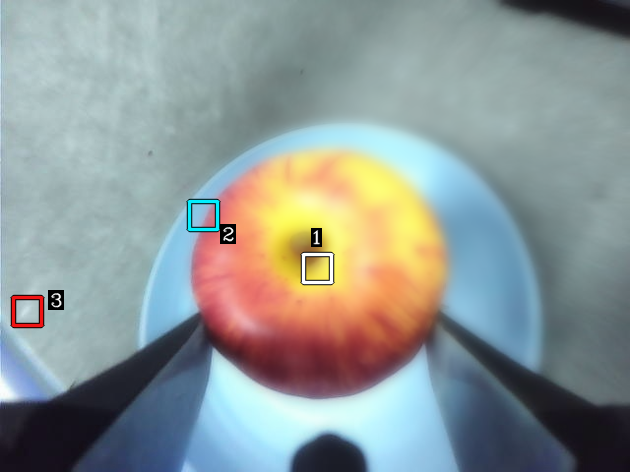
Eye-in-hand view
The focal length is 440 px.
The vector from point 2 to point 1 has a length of 18.1 cm.
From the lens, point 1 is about 10.5 cm away.
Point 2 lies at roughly 27.1 cm from the camera.
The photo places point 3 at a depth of 30.8 cm.
